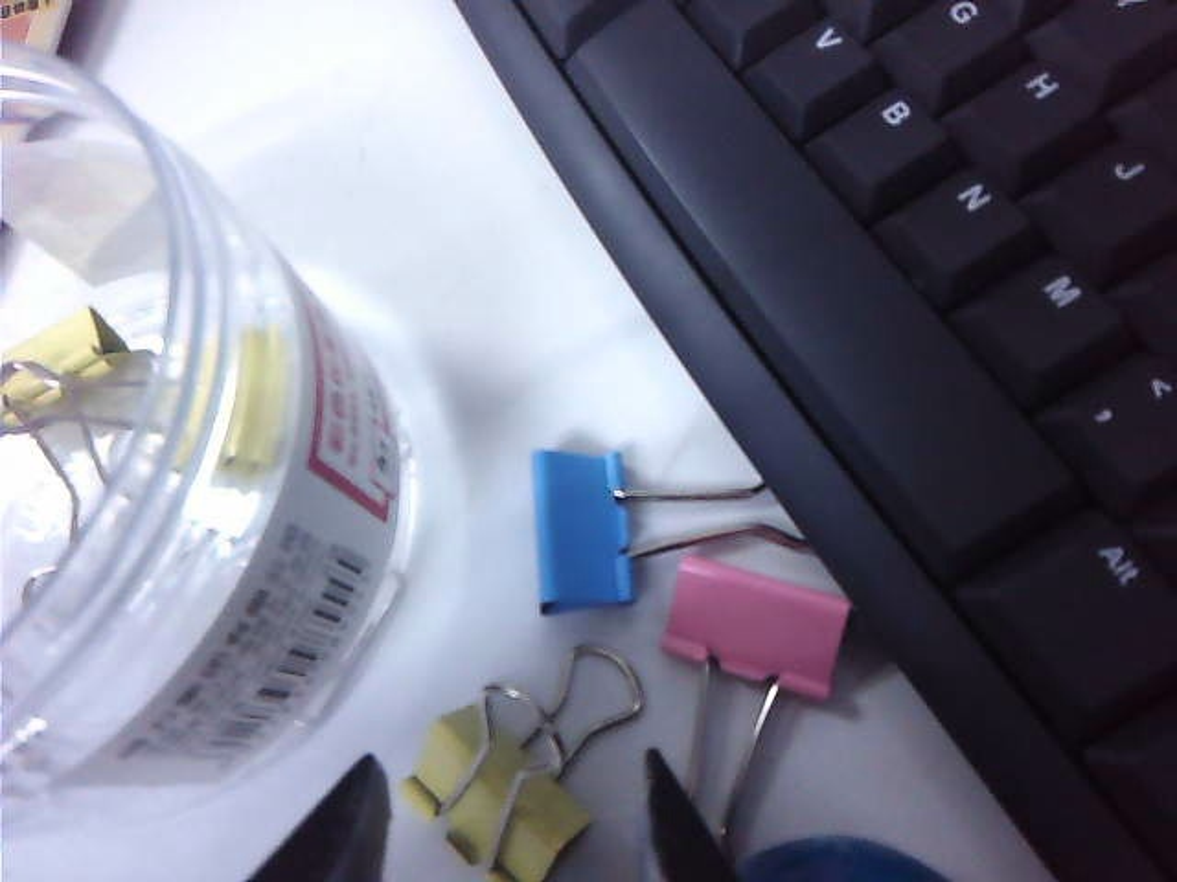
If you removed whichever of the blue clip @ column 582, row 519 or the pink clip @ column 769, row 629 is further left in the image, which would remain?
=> the pink clip
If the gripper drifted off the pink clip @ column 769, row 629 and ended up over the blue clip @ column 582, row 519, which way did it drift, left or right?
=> left
